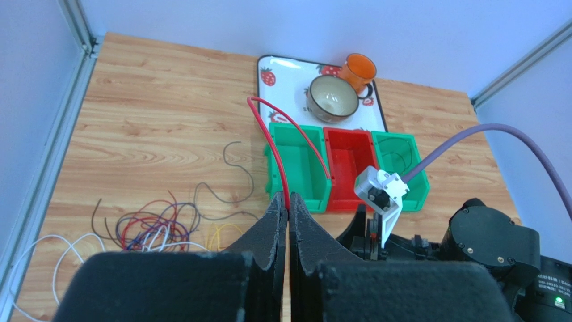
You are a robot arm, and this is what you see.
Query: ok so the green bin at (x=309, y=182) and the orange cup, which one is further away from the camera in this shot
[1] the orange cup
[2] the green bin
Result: [1]
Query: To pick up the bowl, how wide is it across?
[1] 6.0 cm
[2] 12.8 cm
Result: [2]
